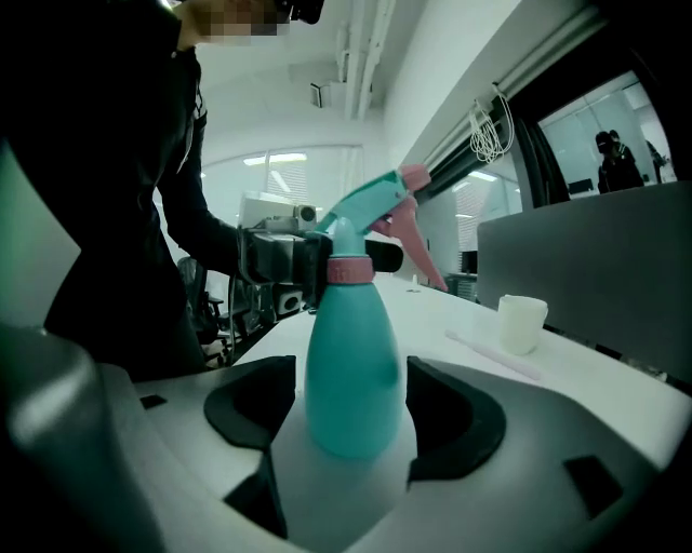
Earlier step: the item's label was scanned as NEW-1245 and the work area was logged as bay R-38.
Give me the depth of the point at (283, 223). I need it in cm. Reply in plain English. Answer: Around 16.1 cm.
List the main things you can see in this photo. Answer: I can see a teal and pink spray bottle, black gripper jaws, a white cup, a thin pale pink stick-like object, a white table, a grey divider, a coiled white cable and people in dark clothes.
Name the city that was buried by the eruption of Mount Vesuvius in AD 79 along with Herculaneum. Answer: The city was Pompeii.
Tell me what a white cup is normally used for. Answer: A cup is normally used for holding drinks or other small contents.
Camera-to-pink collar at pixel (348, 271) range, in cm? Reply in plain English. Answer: Roughly 8.6 cm.
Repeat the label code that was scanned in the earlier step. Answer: The label code scanned in the earlier step was NEW-1245.
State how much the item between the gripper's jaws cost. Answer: I can't tell what it cost from the photo.
